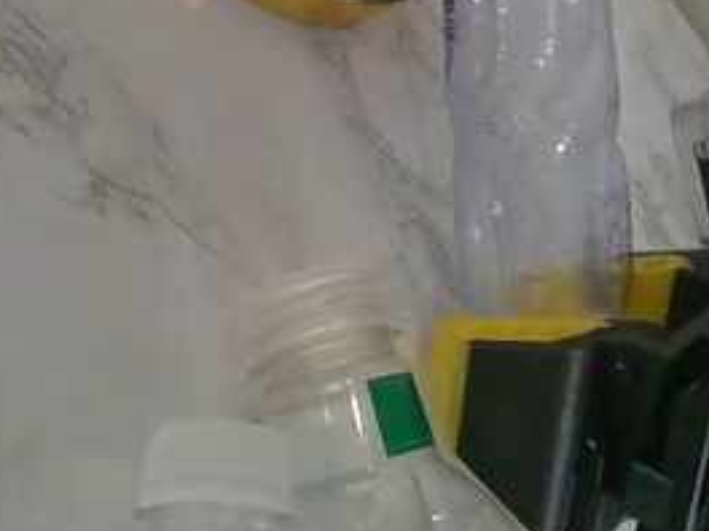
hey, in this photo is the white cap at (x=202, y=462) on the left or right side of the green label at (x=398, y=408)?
left
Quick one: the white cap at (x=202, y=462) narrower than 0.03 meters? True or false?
true
